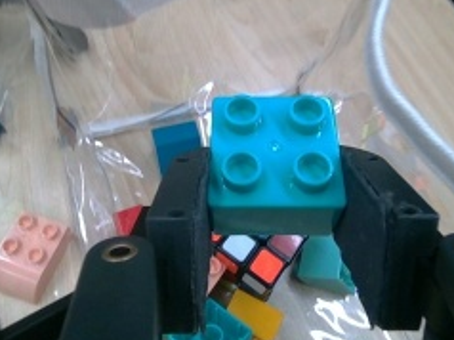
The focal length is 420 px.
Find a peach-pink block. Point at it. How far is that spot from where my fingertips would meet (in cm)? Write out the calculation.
Where the fingertips would meet: pixel (272, 175), depth ≈ 11.2 cm
Peach-pink block: pixel (25, 260), depth ≈ 24.5 cm
Forward = object depth - fingertip depth = 24.5 - 11.2 = 13.3 cm
Right of the fingertips ≈ -13.6 cm
Down from the fingertips ≈ 5.8 cm
Total distance = √(forward² + right² + down²) = √(13.3² + (-13.6)² + 5.8²) = 19.9 cm
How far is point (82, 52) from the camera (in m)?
0.349
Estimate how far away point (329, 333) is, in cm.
27.2
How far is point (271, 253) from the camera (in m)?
0.231
